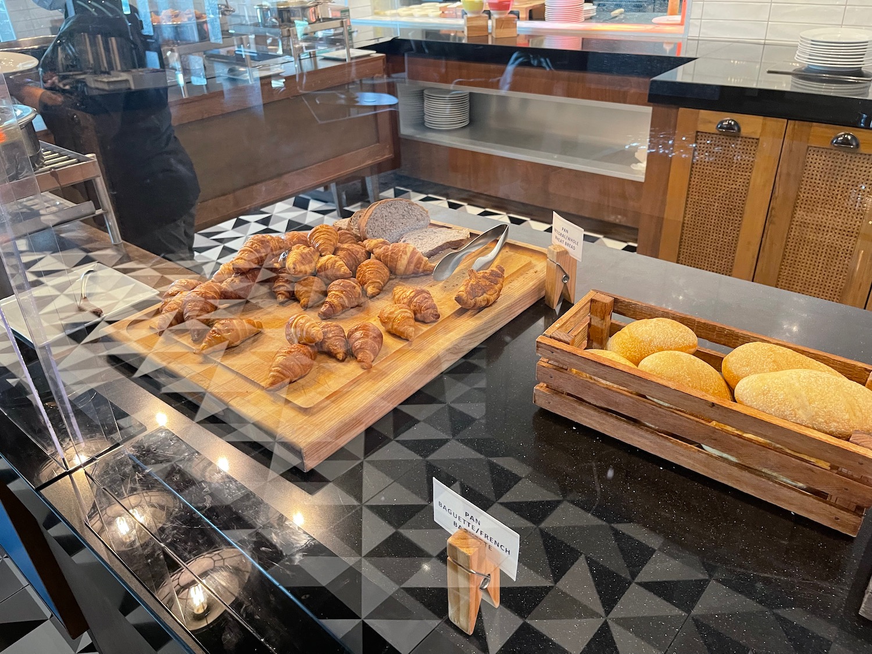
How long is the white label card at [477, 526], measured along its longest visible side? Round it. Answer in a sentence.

The physical length of the white label card at [477, 526] comes to roughly 4 inches.

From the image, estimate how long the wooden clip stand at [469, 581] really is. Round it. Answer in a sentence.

The length of the wooden clip stand at [469, 581] is about 4 inches.

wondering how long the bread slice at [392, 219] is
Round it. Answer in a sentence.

The physical length of the bread slice at [392, 219] comes to roughly 5 inches.

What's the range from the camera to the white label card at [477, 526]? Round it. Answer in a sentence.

Along the camera's viewing axis, the white label card at [477, 526] is 31 inches out.

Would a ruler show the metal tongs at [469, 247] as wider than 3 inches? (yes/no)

No.

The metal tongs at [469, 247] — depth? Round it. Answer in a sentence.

The camera is separated from the metal tongs at [469, 247] by 52 inches.

